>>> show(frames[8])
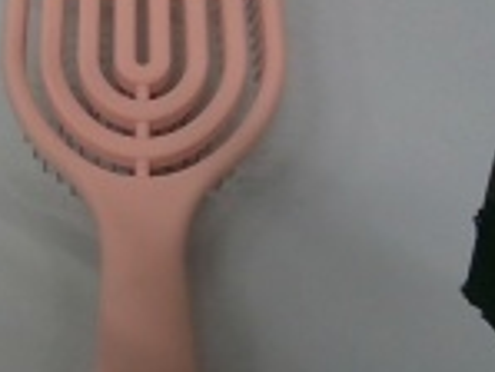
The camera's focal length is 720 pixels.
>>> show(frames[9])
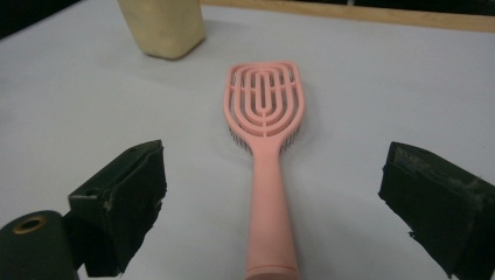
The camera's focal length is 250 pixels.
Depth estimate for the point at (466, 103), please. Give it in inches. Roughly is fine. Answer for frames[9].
10

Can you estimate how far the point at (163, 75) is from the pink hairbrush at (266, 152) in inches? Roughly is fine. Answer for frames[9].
8

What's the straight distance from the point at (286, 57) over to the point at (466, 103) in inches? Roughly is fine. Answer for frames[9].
8

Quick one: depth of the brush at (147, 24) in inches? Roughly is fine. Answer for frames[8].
8

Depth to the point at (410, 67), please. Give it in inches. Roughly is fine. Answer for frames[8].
9

